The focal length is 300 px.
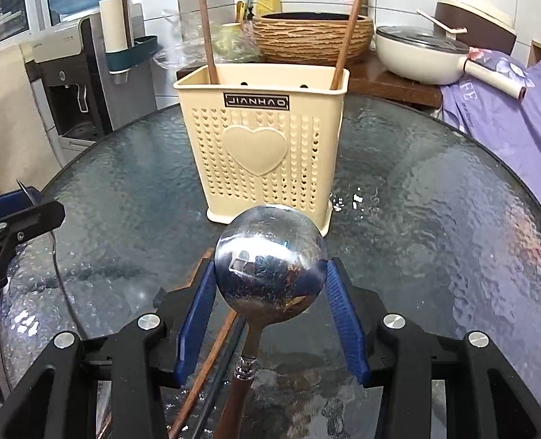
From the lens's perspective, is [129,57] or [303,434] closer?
[303,434]

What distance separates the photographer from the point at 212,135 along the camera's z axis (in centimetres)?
24.7

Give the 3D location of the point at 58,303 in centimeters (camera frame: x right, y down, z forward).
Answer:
(-21.9, 9.5, 24.3)

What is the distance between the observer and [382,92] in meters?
0.675

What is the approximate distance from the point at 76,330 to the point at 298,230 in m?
0.241

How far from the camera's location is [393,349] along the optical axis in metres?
0.073

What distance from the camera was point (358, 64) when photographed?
0.781 meters

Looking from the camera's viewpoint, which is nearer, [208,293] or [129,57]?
[208,293]

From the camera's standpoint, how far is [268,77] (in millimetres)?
261

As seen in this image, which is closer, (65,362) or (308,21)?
(65,362)

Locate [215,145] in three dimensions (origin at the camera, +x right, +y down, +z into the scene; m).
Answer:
(-0.049, -0.065, 0.254)

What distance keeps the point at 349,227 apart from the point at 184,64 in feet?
2.596

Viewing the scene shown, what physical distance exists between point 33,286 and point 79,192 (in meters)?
0.173

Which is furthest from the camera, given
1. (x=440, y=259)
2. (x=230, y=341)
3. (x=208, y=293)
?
(x=440, y=259)

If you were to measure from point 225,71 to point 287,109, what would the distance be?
0.335ft

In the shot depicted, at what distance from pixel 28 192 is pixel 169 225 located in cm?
17.6

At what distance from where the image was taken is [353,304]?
91mm

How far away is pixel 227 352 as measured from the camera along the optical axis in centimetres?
21.5

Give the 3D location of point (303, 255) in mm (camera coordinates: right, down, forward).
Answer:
(13, 14, 118)

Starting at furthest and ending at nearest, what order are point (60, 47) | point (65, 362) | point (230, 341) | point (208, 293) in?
1. point (60, 47)
2. point (230, 341)
3. point (208, 293)
4. point (65, 362)

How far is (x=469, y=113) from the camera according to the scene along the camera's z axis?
59.1 centimetres

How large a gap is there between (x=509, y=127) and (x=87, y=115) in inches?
49.92

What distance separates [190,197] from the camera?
0.362 metres
